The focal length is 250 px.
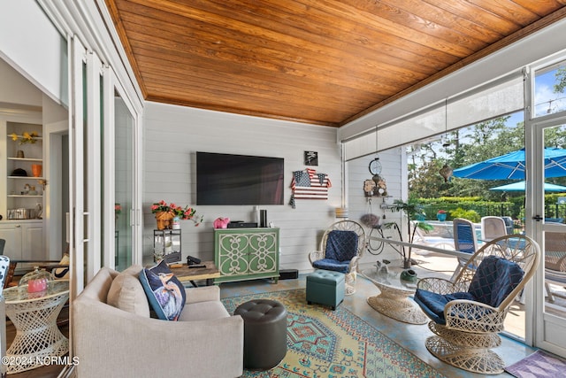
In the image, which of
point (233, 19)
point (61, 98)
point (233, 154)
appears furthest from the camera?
point (233, 154)

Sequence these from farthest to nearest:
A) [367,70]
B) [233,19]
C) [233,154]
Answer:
[233,154], [367,70], [233,19]

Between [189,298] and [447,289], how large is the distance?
2562mm

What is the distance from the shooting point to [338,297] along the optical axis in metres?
3.09

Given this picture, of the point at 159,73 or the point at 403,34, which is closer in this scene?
the point at 403,34

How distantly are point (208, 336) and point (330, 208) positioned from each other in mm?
3703

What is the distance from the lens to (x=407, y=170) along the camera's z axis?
5.63 m

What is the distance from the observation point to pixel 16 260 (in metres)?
2.00

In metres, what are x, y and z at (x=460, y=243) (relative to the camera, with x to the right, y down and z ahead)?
(2.54, 0.77, 3.64)

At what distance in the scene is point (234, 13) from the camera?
2072mm

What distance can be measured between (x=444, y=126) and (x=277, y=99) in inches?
89.8

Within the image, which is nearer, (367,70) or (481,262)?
(481,262)

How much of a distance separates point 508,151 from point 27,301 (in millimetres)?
5215

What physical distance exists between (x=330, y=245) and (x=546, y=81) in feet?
10.3

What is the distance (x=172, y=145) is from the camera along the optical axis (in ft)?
12.9

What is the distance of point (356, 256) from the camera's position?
12.4 feet

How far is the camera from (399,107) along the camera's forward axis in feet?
12.1

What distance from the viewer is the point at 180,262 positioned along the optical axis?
3.71 metres

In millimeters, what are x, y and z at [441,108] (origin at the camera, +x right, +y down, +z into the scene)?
(1993, -1010, 3193)

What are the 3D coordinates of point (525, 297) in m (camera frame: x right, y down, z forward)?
(2.29, 1.02, 2.39)

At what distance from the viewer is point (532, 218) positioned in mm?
2332

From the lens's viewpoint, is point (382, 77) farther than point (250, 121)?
No

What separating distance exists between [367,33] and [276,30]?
82 centimetres
